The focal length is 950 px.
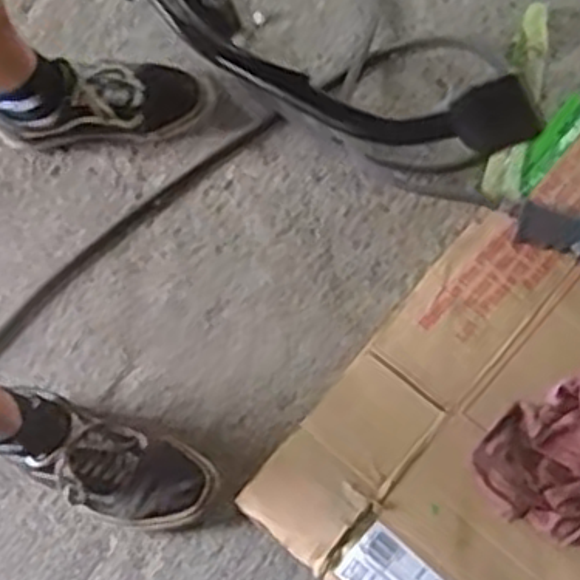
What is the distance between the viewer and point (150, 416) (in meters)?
1.169

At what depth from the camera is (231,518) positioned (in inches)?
43.74

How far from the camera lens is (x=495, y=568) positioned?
1.044m

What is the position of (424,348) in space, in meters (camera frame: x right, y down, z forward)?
(0.167, 0.073, 1.170)

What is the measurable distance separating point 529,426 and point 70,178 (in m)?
0.682

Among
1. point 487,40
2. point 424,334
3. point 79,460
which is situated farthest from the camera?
point 487,40

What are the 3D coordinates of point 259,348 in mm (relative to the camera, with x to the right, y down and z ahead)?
(-37, 73, 1185)

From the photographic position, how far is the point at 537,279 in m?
1.184

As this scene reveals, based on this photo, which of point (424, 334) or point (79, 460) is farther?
point (424, 334)

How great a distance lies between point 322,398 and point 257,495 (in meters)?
0.140

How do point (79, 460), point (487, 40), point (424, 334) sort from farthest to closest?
point (487, 40) → point (424, 334) → point (79, 460)

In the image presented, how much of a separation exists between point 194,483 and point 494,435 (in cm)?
34.7

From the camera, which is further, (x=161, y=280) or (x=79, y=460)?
(x=161, y=280)

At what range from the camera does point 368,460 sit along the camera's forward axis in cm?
110.7

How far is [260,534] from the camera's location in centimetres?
109.8

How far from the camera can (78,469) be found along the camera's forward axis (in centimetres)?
106.4

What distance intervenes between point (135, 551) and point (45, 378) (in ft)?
0.796

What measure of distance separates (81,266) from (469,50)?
611mm

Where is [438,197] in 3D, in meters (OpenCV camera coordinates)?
(0.195, -0.122, 1.239)

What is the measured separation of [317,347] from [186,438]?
7.57 inches

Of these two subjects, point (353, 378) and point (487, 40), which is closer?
point (353, 378)

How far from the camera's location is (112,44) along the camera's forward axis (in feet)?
4.542

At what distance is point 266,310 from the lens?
1.203m
